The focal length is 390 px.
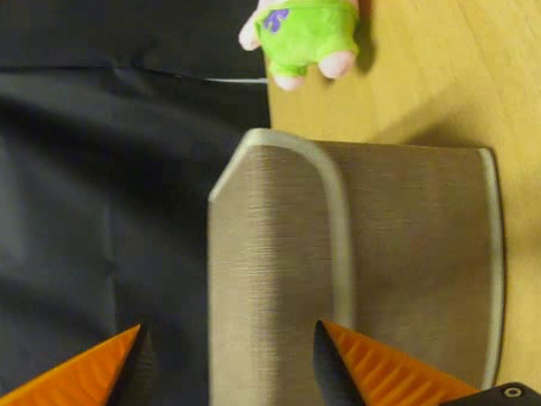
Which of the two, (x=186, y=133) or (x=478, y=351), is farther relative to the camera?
(x=186, y=133)

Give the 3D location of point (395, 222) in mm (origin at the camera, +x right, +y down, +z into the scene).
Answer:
(71, 14, 214)

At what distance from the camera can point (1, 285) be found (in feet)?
2.761

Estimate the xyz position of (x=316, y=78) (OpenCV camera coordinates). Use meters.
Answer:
(0.071, -0.210, 0.551)

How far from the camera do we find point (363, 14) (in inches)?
15.87

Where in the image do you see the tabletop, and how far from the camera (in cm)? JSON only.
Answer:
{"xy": [528, 33], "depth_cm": 21.2}

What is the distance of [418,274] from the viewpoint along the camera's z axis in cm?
21.7

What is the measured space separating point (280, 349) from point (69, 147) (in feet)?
3.266

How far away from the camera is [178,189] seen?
100.5 cm

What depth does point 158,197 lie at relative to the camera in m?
0.989

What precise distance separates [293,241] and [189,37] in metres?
0.955

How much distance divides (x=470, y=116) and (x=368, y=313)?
21.1 centimetres

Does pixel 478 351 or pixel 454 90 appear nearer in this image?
pixel 478 351

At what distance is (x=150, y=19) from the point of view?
0.856m

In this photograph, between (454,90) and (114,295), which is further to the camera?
(114,295)

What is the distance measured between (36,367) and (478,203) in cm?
107.0

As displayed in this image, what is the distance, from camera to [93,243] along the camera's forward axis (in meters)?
0.926

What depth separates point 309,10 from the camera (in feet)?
1.207
